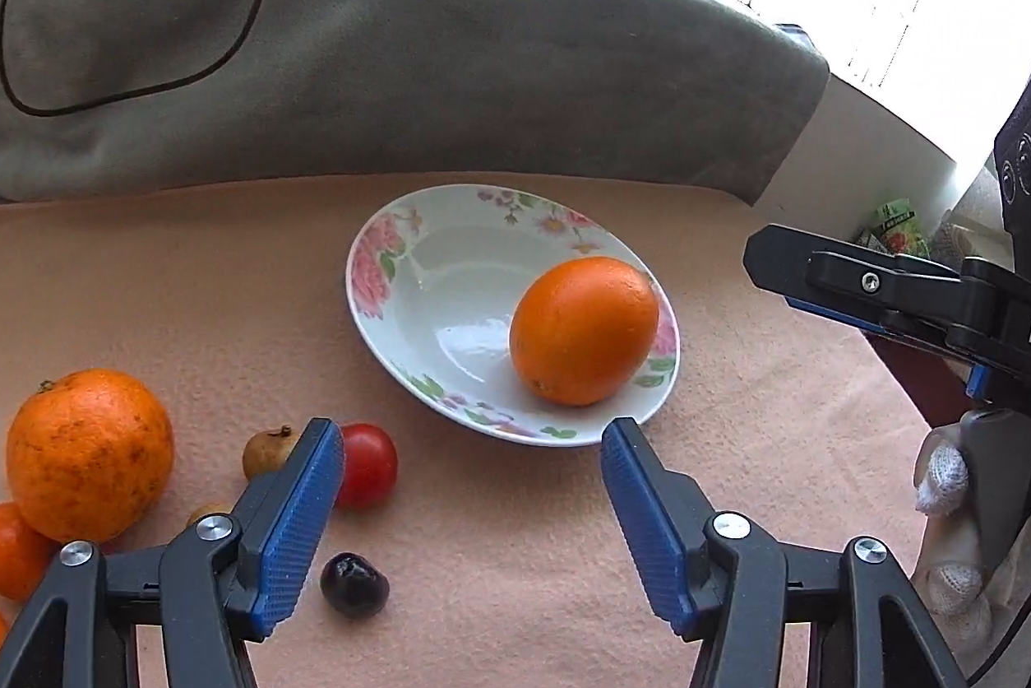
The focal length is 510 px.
Determine whether the large smooth orange at x=585, y=323 is wider than 4 in.
no
Need the farther of the grey blanket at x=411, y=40 and the large smooth orange at x=585, y=323 from the camera. Tell me briefly.
Probably the grey blanket.
